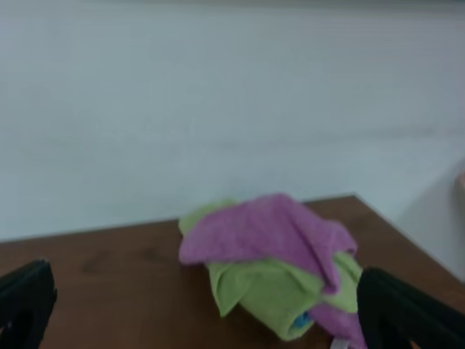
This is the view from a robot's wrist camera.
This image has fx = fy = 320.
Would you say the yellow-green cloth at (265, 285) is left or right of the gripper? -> Right.
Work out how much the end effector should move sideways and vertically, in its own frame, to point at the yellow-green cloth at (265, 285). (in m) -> Right: 0.076 metres; down: 0.217 metres.
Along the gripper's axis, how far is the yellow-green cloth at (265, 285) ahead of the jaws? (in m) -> Approx. 0.225 metres.
